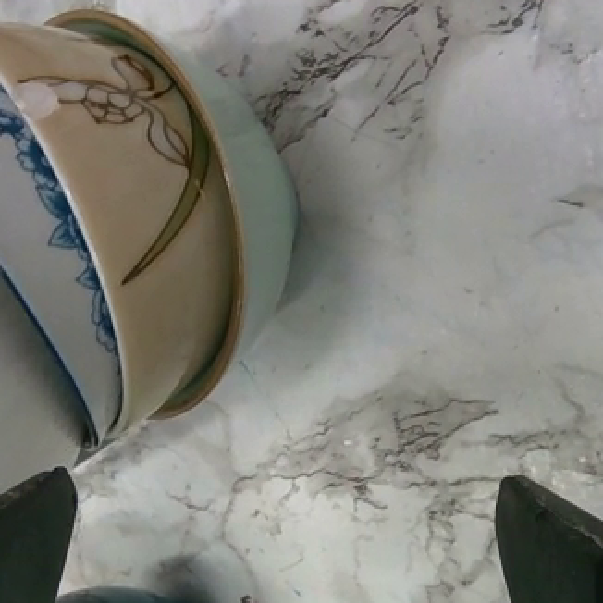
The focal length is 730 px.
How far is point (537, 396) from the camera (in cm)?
21.2
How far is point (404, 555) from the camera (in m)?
0.266
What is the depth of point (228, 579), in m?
0.342
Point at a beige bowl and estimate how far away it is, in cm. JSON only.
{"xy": [132, 158], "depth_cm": 16.4}
